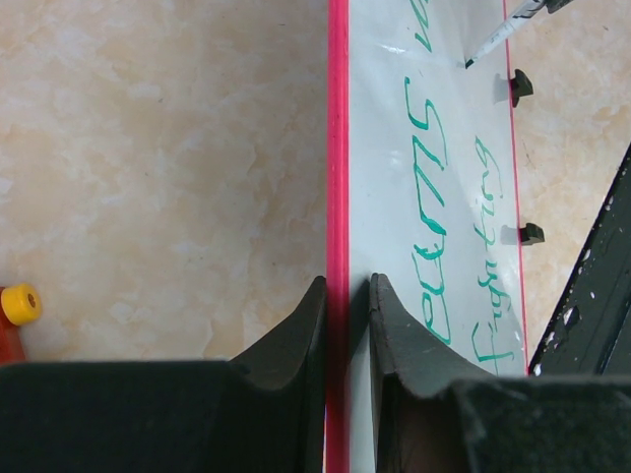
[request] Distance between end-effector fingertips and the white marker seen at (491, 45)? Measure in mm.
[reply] 212
